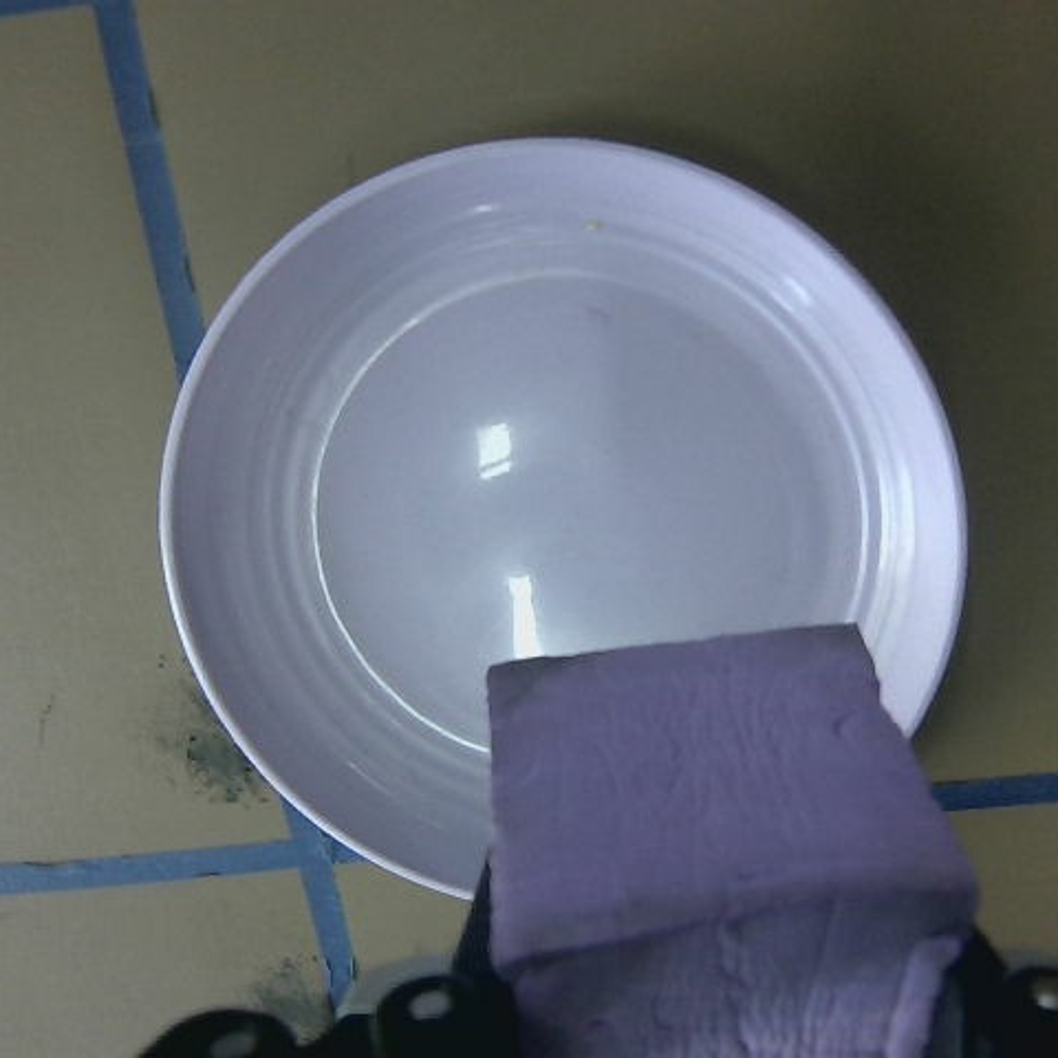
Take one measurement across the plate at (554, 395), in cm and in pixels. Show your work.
True span ≈ 18.7 cm
Edge pixels: (179, 623), (913, 354)
Apparent span = √((913 − 179)² + (623 − 354)²) = 782 px
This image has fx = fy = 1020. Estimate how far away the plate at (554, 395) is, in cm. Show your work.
Distance = focal length × true span / apparent span = 1020 × 18.7 / 782 = 24.4 cm
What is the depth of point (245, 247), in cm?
25.5
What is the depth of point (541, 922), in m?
0.116
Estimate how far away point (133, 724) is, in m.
0.292
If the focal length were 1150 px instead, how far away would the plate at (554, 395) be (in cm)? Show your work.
Distance = focal length × true span / apparent span = 1150 × 18.7 / 782 = 27.5 cm
